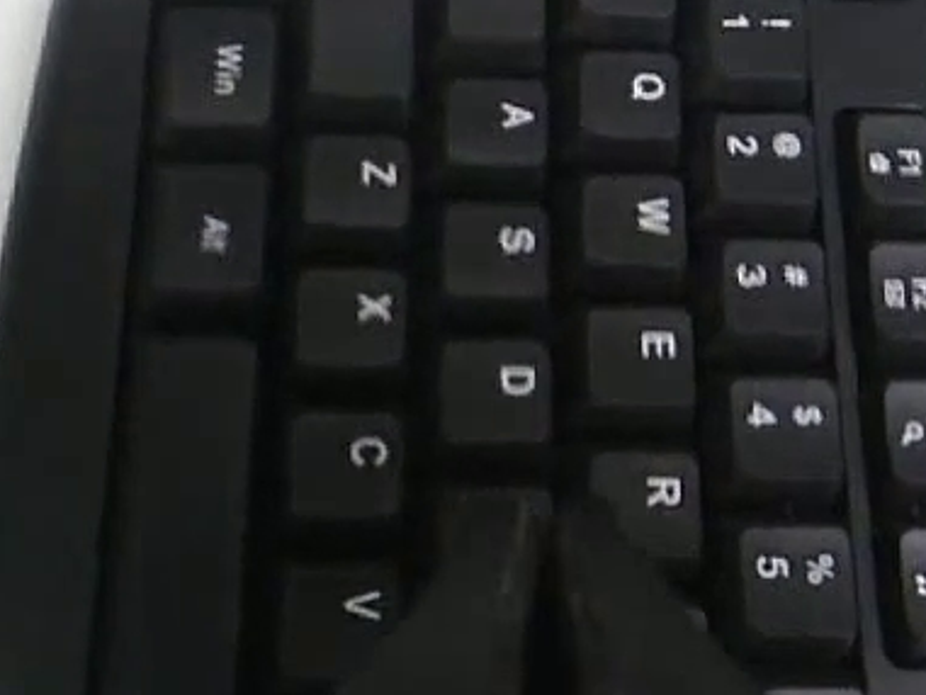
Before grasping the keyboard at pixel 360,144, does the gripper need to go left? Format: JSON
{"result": true}
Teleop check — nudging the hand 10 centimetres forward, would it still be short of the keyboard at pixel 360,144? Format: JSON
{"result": false}
